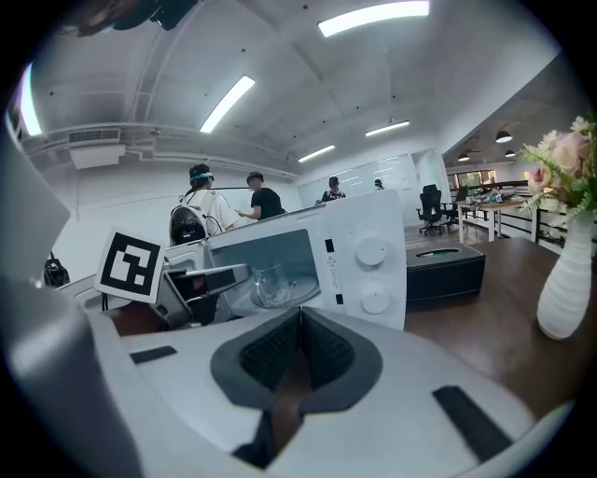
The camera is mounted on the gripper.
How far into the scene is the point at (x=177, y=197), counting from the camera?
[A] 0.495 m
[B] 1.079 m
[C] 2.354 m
C
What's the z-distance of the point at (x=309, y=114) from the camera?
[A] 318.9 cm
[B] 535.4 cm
A
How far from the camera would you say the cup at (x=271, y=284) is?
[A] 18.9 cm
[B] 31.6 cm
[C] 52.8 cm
B
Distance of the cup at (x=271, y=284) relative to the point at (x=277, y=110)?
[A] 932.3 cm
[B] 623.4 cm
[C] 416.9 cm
C
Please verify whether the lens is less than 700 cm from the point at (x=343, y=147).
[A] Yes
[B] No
A
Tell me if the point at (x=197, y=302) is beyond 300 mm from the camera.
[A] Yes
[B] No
B
